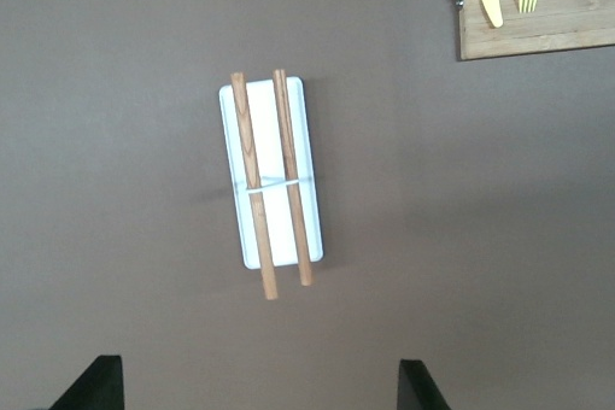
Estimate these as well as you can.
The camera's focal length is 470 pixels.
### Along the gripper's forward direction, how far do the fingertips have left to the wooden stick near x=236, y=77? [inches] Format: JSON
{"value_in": 12.6}

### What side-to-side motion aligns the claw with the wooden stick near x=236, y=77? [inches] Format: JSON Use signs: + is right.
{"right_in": -1.7}

